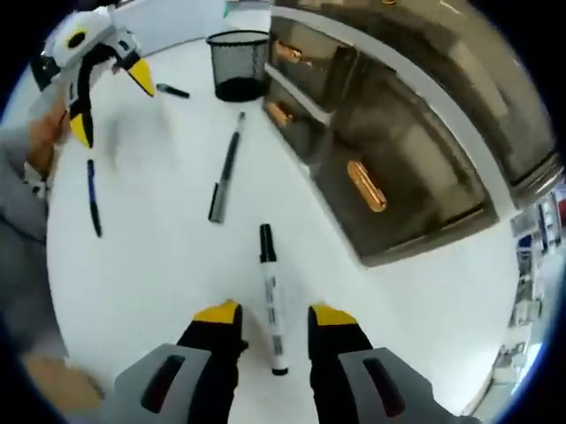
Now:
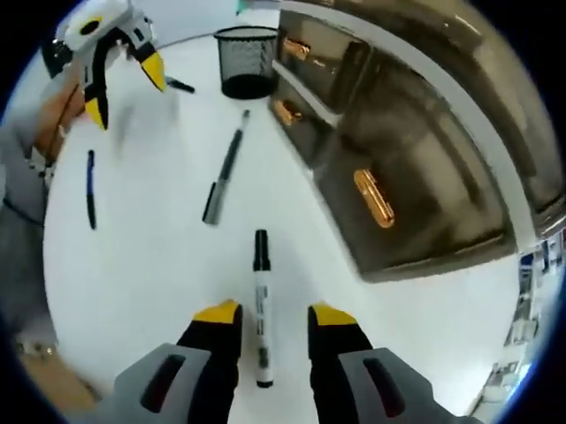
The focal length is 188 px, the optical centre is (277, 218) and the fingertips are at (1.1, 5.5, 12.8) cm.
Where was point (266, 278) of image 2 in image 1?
[273, 269]
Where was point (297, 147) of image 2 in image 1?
[292, 146]
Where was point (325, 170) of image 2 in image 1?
[321, 166]
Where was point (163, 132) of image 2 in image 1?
[159, 139]
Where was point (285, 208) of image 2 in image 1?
[285, 203]
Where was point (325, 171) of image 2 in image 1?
[321, 167]
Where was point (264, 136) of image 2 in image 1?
[261, 136]
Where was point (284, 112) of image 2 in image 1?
[278, 113]
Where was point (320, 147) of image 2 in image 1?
[315, 145]
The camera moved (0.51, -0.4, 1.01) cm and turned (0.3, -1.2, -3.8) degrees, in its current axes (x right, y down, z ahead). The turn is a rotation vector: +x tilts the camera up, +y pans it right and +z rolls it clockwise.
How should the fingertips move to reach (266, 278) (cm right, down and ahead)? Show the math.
In image 1: (273, 269)
Lens distortion: small
Without the rotation = (273, 269) rotated by (-0.3, 1.2, 3.8) degrees = (274, 270)
Shift in x = 274 - 266 = 8 px, too small to triangulate
Estimated depth ≈ 13.8 cm
Right of the camera = (x - centre x) * depth / focal length = (266 - 277) * 13.8 / 188 = -0.8 cm
Down from the camera = (y - centre y) * depth / focal length = (278 - 218) * 13.8 / 188 = 4.4 cm
From the fingertips = (right, down, depth) - fingertips = (-0.8, 4.4, 13.8) - (1.1, 5.5, 12.8) = (-1.9, -1.1, 1.0) cm
Between the fingers? maybe
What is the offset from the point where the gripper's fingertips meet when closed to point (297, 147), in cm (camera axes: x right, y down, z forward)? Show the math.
In image 1: (292, 146)
Lens distortion: small
Without the rotation = (292, 146) rotated by (-0.3, 1.2, 3.8) degrees = (301, 148)
Shift in x = 301 - 297 = 4 px, too small to triangulate
Estimated depth ≈ 17.4 cm
Right of the camera ≈ 2.0 cm
Down from the camera ≈ -7.0 cm
From the fingertips = (right, down, depth) - fingertips = (2.0, -7.0, 17.4) - (1.1, 5.5, 12.8) = (0.9, -12.5, 4.6) cm
Between the fingers? no
